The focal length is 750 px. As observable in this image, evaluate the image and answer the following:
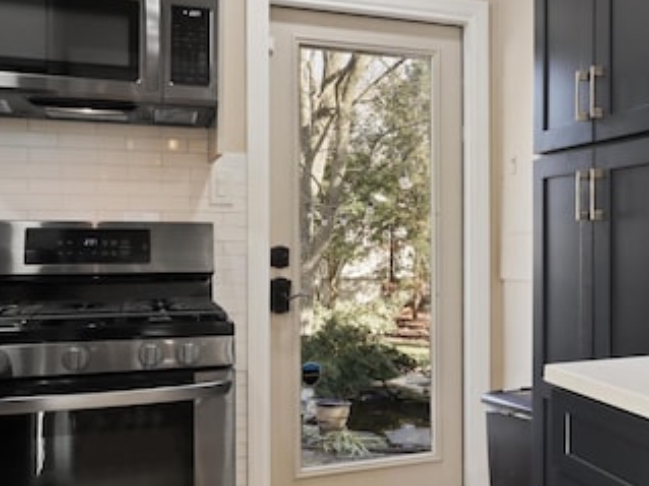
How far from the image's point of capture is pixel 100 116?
271 cm

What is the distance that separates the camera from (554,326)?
77.0 inches

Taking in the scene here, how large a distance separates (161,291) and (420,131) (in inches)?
49.4

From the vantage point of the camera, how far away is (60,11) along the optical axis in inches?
95.2

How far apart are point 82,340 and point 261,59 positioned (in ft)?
4.33

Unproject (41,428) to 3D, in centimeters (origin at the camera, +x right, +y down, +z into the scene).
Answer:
(-72, 48, 206)

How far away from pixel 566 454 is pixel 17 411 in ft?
4.63

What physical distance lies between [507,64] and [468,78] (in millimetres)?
172

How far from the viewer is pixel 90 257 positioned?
8.70ft

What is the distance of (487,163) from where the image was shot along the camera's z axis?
3.14m

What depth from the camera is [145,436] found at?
84.0 inches

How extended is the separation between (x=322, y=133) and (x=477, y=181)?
0.68 metres

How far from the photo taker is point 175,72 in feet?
8.12

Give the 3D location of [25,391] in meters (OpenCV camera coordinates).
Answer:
(-0.75, 0.38, 2.05)

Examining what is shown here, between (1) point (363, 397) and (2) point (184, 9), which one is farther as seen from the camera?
(1) point (363, 397)

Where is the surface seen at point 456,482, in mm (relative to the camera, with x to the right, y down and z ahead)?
(577, 1044, 3210)

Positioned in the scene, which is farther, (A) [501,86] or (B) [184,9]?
(A) [501,86]

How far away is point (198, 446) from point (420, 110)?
5.62 ft

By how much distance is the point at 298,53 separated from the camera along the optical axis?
3.06 m

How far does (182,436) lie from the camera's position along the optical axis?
7.07ft
